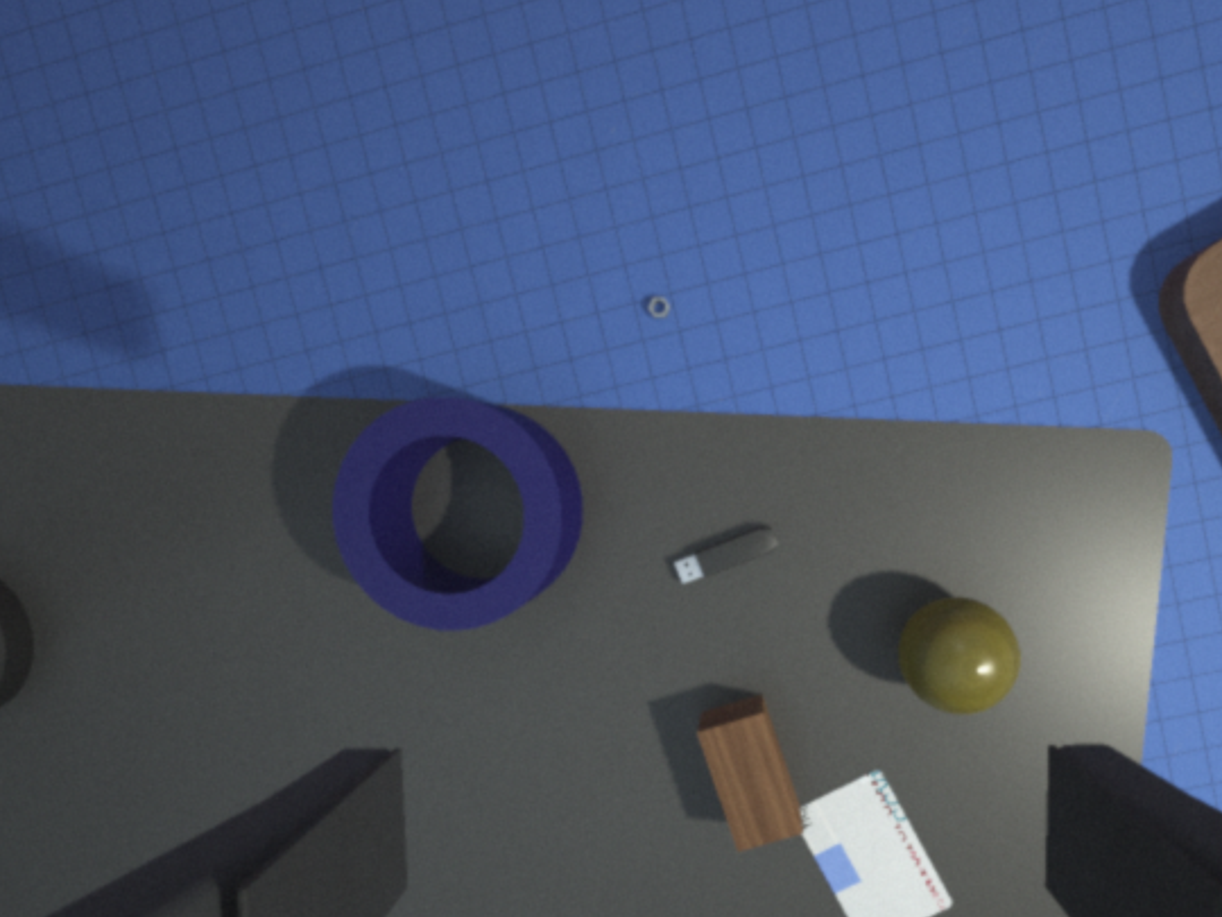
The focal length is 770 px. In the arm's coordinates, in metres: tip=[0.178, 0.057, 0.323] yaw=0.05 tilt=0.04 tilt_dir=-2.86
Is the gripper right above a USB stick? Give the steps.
USB stick: at (727, 553)
Where the gripper would land: (739, 565)
Gap right in the image ≈ -0.007 m
Gap up in the image ≈ 0.007 m
Image right, in the arm's axes = (cos(yaw), sin(yaw)) = (cos(0.05), sin(0.05)) = (0.999, 0.050)
Image up, in the arm's axes = (-sin(yaw), cos(yaw)) = (-0.050, 0.999)
Move = gap right × image right + gap up × image up = -0.007 × (0.999, 0.050) + 0.007 × (-0.050, 0.999) = (-0.007, 0.007) m
Goal = tip + move = (0.178, 0.057) + (-0.007, 0.007) = (0.171, 0.064) m
Length of the move = √((-0.007)² + 0.007²) = 0.010 m
Lined up (within 0.02 m)? 0.010 < 0.02, so yes
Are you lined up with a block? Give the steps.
Block: at (750, 773)
Where the gripper would land: (739, 565)
Gap right in the image ≈ 0.005 m
Gap up in the image ≈ -0.101 m
Image right, in the arm's axes = (cos(yaw), sin(yaw)) = (cos(0.05), sin(0.05)) = (0.999, 0.050)
Image up, in the arm's axes = (-sin(yaw), cos(yaw)) = (-0.050, 0.999)
Move = gap right × image right + gap up × image up = 0.005 × (0.999, 0.050) + (-0.101) × (-0.050, 0.999) = (0.010, -0.101) m
Goal = tip + move = (0.178, 0.057) + (0.010, -0.101) = (0.188, -0.044) m
Length of the move = √(0.010² + (-0.101)²) = 0.101 m
Lined up (within 0.02 m)? 0.101 ≥ 0.02, so no
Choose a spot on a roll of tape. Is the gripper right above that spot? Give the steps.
Roll of tape: at (390, 519)
Where the gripper would land: (739, 565)
Gap right in the image ≈ -0.177 m
Gap up in the image ≈ 0.028 m
Image right, in the arm's axes = (cos(yaw), sin(yaw)) = (cos(0.05), sin(0.05)) = (0.999, 0.050)
Image up, in the arm's axes = (-sin(yaw), cos(yaw)) = (-0.050, 0.999)
Move = gap right × image right + gap up × image up = -0.177 × (0.999, 0.050) + 0.028 × (-0.050, 0.999) = (-0.178, 0.019) m
Goal = tip + move = (0.178, 0.057) + (-0.178, 0.019) = (0.000, 0.076) m
Length of the move = √((-0.178)² + 0.019²) = 0.179 m
Lined up (within 0.02 m)? 0.179 ≥ 0.02, so no
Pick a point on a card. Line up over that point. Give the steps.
Card: at (872, 859)
Where the gripper would land: (739, 565)
Gap right in the image ≈ 0.070 m
Gap up in the image ≈ -0.162 m
Image right, in the arm's axes = (cos(yaw), sin(yaw)) = (cos(0.05), sin(0.05)) = (0.999, 0.050)
Image up, in the arm's axes = (-sin(yaw), cos(yaw)) = (-0.050, 0.999)
Move = gap right × image right + gap up × image up = 0.070 × (0.999, 0.050) + (-0.162) × (-0.050, 0.999) = (0.078, -0.158) m
Goal = tip + move = (0.178, 0.057) + (0.078, -0.158) = (0.256, -0.101) m
Length of the move = √(0.078² + (-0.158)²) = 0.176 m
Lined up already (within 0.02 m)? 0.176 ≥ 0.02, so no
